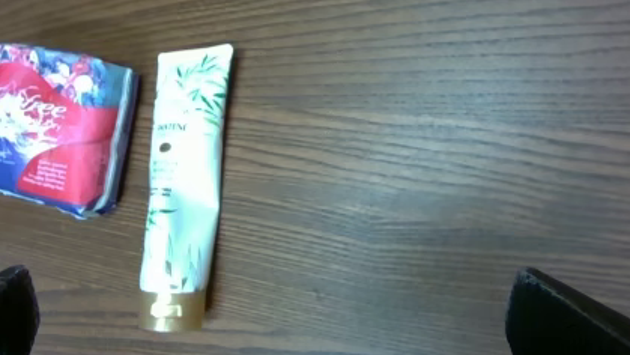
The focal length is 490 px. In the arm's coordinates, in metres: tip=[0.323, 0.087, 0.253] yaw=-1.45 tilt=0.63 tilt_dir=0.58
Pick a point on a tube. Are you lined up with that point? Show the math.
Tube: pixel (194, 69)
Where the gripper would land if lowered straight down: (387, 210)
Error right in the picture ≈ -0.143 m
Error up in the picture ≈ 0.106 m
Picture right, in the arm's axes = (cos(yaw), sin(yaw)) = (cos(-1.45), sin(-1.45)) = (0.121, -0.993)
Picture up, in the arm's axes = (-sin(yaw), cos(yaw)) = (0.993, 0.121)
Move = error right · picture right + error up · picture up = -0.143 · (0.121, -0.993) + 0.106 · (0.993, 0.121) = (0.088, 0.155) m
Goal = tip + move = (0.323, 0.087) + (0.088, 0.155) = (0.411, 0.242) m
Distance to move = √(0.088² + 0.155²) = 0.178 m
Lined up (within 0.02 m)? 0.178 ≥ 0.02, so no
